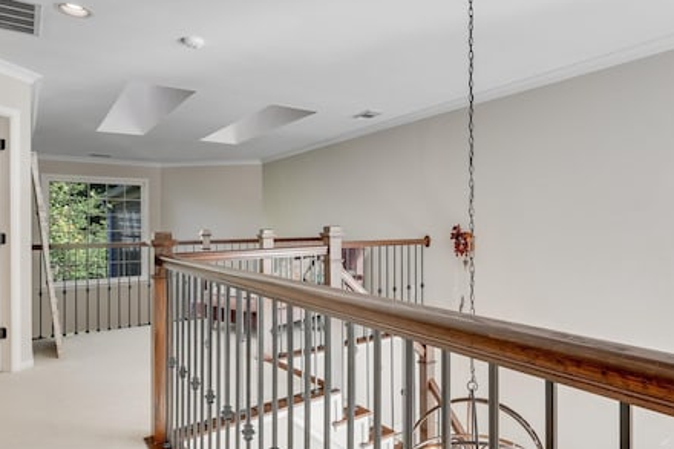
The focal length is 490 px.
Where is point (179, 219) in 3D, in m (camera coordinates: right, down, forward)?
(-2.53, -0.07, 8.43)

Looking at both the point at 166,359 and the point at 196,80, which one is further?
the point at 196,80

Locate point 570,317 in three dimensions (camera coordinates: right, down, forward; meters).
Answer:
(1.80, 0.72, 3.60)

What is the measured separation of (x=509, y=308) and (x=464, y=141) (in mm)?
1618

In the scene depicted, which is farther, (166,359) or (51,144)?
(51,144)

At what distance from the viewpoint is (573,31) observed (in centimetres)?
291

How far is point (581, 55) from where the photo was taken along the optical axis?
3.29m

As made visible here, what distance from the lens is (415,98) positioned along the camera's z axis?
4.53 m

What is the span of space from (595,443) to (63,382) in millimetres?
3887

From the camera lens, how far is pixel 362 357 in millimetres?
4633

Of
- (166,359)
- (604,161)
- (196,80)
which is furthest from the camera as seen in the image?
(196,80)

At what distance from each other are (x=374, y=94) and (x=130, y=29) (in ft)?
6.67

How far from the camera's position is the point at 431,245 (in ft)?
16.1

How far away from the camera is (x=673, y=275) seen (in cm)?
298

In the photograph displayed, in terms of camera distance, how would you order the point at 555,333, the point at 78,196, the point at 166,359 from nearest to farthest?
1. the point at 555,333
2. the point at 166,359
3. the point at 78,196

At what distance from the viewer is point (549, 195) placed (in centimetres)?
381

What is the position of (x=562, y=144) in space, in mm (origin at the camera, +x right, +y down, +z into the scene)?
(1782, -627, 3720)

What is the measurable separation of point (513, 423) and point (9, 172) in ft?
14.8

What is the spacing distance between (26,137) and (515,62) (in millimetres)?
3788

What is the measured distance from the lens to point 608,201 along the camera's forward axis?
3.37 m

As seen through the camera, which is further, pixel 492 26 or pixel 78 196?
pixel 78 196

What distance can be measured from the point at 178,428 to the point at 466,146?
11.1 ft

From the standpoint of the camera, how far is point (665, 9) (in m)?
2.60
